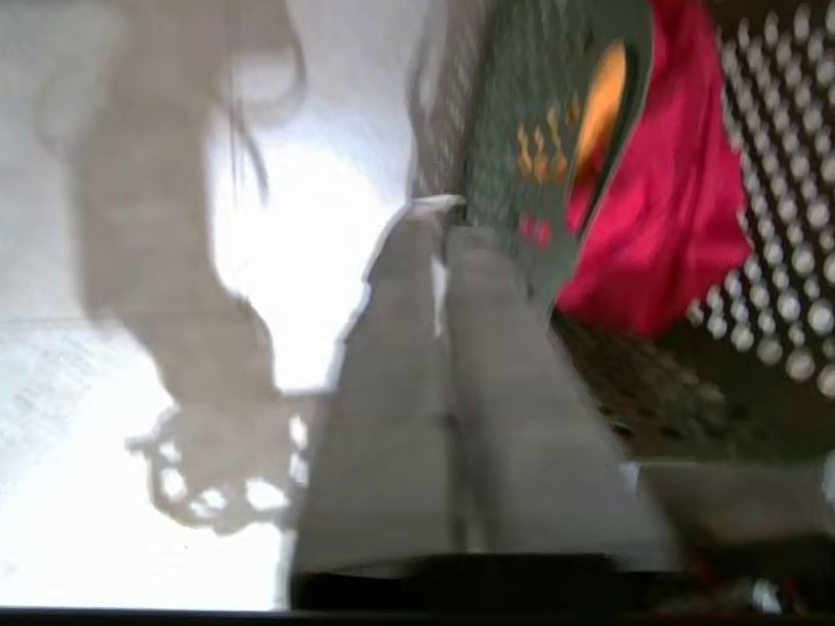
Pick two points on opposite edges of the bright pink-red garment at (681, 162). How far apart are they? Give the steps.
Actual size: about 26.4 cm
Endpoints: (638, 335), (714, 35)
Size in pixels = sqrt((714 - 638)^2 + (335 - 35)^2) = 309 px
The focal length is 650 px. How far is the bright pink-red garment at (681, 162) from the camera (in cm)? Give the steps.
Distance from the camera = focal length * actual size / size in pixels = 650 * 26.4 / 309 = 55.5 cm
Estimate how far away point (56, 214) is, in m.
0.61
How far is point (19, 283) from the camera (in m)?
0.62
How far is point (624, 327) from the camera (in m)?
0.59
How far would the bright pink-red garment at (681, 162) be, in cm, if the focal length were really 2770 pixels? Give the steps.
Distance from the camera = focal length * actual size / size in pixels = 2770 * 26.4 / 309 = 236.7 cm
